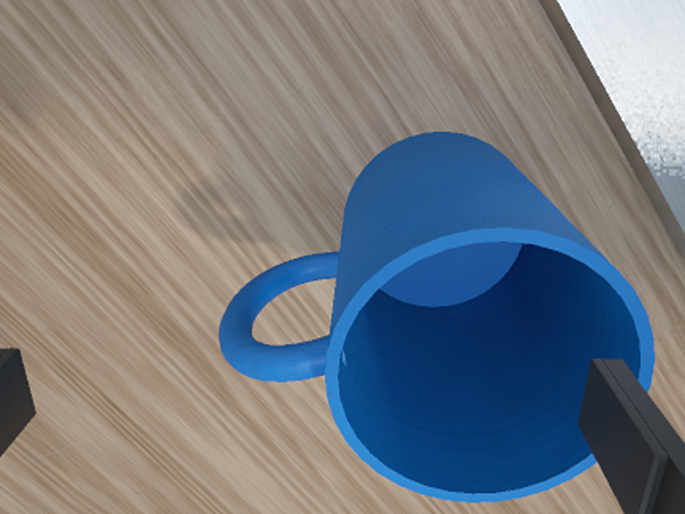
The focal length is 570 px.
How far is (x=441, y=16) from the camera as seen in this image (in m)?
0.20

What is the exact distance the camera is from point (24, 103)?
0.709 ft

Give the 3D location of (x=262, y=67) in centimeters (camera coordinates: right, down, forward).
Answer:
(-2.9, -6.8, 20.7)

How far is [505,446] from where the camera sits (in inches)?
6.16

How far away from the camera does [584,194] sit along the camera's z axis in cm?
22.0

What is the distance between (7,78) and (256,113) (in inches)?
3.60

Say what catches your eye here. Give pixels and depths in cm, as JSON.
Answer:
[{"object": "mug", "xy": [454, 324], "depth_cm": 22.2}]

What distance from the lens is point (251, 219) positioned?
0.23m

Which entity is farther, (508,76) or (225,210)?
(225,210)

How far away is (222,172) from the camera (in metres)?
0.22

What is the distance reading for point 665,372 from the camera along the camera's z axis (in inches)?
9.81

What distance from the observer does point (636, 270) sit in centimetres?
23.1

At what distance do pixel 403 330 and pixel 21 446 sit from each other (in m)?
0.20

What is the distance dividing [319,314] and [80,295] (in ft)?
0.34

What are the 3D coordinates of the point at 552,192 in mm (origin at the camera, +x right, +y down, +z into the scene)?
(81, -25, 221)

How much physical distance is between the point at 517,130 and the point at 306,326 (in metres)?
0.12

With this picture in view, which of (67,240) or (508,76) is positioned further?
(67,240)
